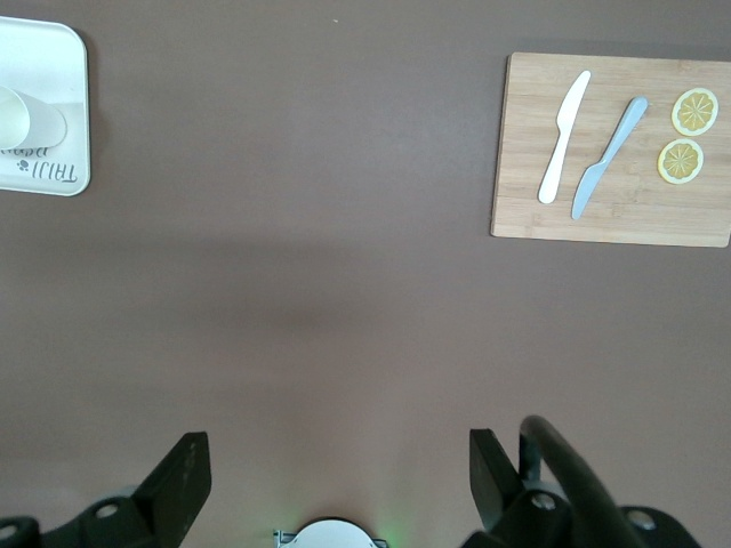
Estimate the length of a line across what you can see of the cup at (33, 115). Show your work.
Real size ≈ 6.0 cm
Edge pixels: (33, 97), (33, 147)
Apparent size = 147 - 97 = 50 px
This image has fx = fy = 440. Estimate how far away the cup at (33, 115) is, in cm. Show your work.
Distance = focal length · real size / apparent size = 440 · 6.0 / 50 = 52.8 cm
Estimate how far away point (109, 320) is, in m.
0.66
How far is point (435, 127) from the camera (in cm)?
59.5
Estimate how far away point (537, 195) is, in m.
0.60
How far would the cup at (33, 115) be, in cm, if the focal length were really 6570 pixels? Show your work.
Distance = focal length · real size / apparent size = 6570 · 6.0 / 50 = 788.4 cm
